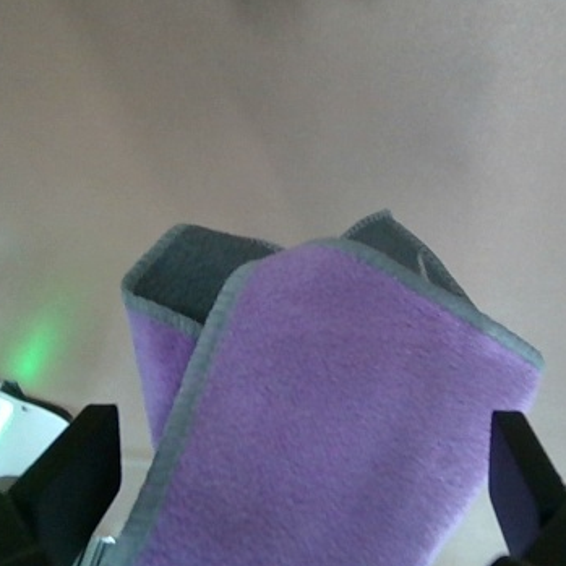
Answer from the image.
Tell me how far the end effector's fingertips are from the towel at (320,459).
Answer:
1.8 centimetres
